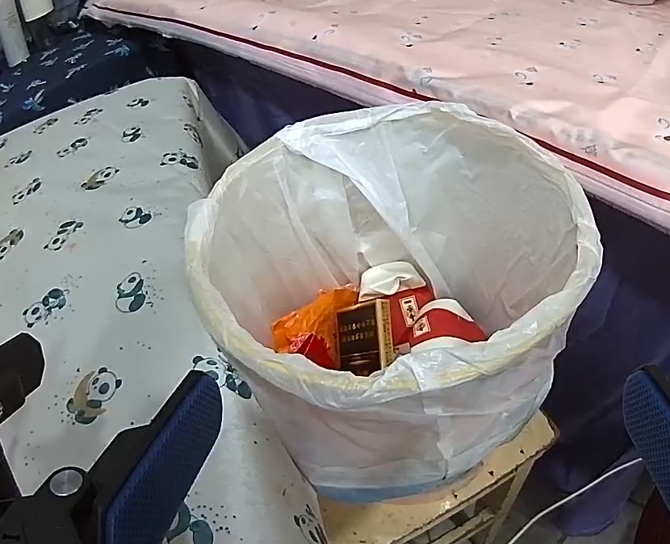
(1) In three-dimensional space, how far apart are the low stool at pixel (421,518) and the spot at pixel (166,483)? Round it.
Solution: Around 39 cm.
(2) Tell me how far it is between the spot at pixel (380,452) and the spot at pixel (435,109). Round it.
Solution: Around 25 cm.
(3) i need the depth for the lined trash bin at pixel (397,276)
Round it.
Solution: Around 45 cm.
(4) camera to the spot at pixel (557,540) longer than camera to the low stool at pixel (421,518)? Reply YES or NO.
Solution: YES.
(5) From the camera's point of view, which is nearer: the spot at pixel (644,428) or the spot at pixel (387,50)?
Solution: The spot at pixel (644,428).
